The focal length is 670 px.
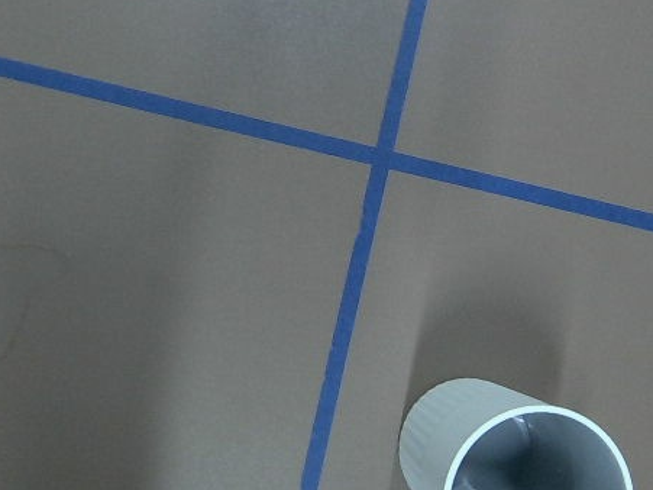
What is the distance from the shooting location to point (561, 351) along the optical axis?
385mm

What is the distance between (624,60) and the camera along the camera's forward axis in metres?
0.40

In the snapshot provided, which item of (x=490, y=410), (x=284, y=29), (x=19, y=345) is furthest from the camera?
(x=284, y=29)

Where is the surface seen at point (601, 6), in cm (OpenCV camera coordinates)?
(16.0, -13.9, 39.7)

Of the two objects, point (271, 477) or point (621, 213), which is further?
point (621, 213)

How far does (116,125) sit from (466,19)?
205 millimetres

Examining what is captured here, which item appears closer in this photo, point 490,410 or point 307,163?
point 490,410

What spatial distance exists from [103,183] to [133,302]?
0.07m

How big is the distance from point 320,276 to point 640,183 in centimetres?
19.5

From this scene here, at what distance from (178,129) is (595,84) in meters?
0.24

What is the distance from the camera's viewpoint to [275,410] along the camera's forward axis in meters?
0.36

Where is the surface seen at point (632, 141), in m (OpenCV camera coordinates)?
(0.178, -0.060, 0.395)

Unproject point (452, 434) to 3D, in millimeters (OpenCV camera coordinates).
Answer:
(57, 86, 303)

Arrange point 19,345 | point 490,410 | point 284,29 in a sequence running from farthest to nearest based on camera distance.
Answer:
1. point 284,29
2. point 19,345
3. point 490,410

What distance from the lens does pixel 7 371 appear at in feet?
1.14

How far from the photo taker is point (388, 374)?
0.37m

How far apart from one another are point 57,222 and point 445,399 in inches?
8.82

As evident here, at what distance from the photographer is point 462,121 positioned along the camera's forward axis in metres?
0.38

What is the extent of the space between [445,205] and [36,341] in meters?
0.23

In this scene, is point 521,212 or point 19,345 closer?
point 19,345

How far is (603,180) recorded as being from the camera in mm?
392

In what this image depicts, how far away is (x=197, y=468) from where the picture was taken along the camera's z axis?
35.7 centimetres

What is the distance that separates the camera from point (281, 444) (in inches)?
14.30
